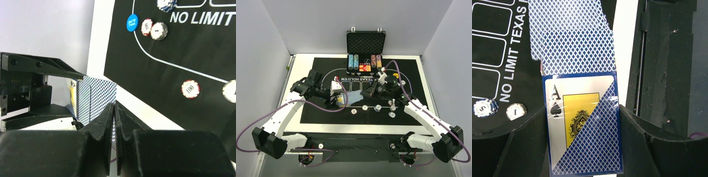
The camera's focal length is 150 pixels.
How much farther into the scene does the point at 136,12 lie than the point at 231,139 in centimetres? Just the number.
17.2
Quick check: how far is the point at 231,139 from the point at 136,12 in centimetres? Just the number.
38.9
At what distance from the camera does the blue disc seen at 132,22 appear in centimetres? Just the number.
44.3
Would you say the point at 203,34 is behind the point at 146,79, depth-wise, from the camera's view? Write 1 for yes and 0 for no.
0
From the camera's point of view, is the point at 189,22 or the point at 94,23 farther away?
point at 94,23
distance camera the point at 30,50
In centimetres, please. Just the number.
61.2
